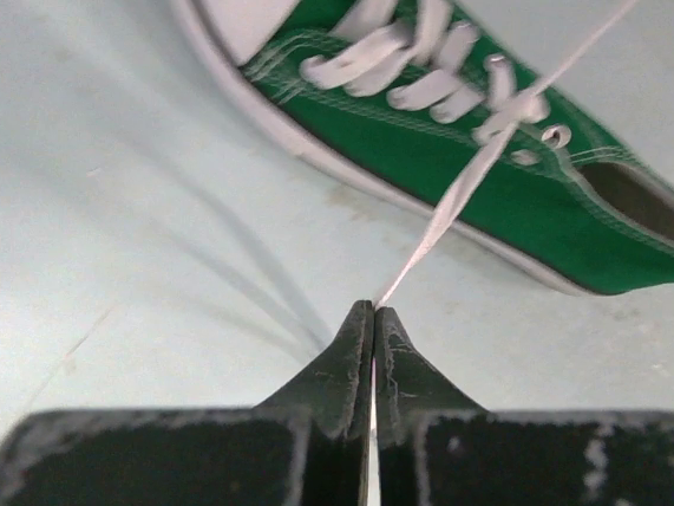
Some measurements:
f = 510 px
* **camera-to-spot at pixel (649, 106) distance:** 10.2 in
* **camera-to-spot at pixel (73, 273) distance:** 8.8 in
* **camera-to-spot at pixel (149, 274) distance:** 9.0 in
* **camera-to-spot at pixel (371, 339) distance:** 4.4 in
